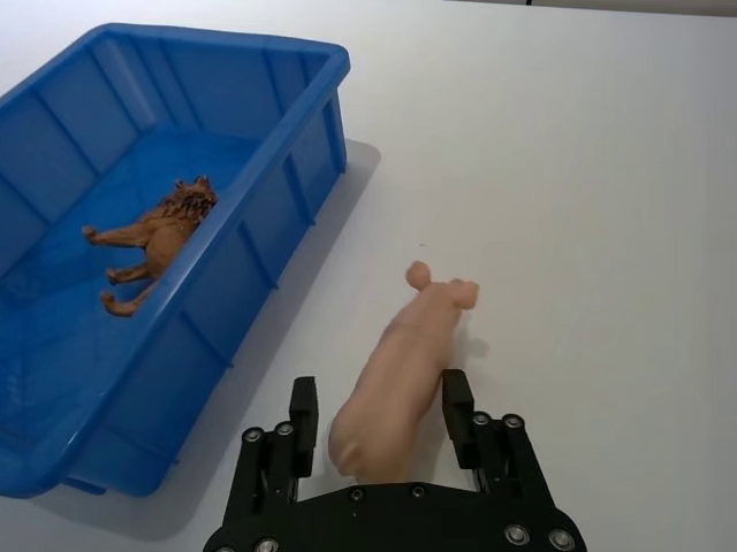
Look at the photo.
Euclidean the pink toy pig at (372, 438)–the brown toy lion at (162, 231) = 15.5 cm.
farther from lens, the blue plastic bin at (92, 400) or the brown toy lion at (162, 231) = The brown toy lion.
